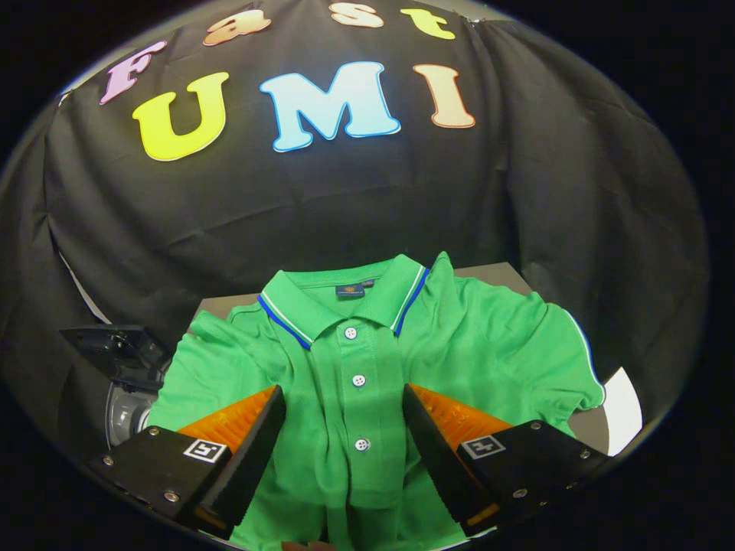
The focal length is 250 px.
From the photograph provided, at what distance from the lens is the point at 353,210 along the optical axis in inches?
28.17

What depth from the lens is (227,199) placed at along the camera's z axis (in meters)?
0.609

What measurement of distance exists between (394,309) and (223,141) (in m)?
0.704

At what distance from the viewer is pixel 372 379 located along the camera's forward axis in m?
0.155

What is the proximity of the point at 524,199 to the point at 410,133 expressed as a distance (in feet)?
1.396

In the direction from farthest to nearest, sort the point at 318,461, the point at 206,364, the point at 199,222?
1. the point at 199,222
2. the point at 206,364
3. the point at 318,461

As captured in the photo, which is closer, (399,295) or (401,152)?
(399,295)

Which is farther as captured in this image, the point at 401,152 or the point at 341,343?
the point at 401,152

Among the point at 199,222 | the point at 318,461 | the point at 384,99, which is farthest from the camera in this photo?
the point at 199,222

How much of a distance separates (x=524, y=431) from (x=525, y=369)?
0.333ft

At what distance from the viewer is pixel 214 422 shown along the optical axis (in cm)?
8.2

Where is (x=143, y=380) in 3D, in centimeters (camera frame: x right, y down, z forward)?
(-45.5, 24.5, 31.0)

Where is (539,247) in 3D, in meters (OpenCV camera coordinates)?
(0.564, -0.110, 0.676)

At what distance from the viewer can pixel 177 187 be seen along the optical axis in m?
0.532

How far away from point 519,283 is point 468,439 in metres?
0.221

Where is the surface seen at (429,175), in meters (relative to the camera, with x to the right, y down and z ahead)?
(0.191, -0.343, 0.683)

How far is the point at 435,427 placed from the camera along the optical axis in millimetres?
92

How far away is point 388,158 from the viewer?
0.636m

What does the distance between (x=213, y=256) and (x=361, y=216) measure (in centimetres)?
48.2

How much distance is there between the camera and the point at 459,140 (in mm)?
624

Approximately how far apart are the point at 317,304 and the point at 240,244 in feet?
1.968

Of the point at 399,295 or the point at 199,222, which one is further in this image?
the point at 199,222

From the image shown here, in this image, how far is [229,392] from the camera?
0.149 meters
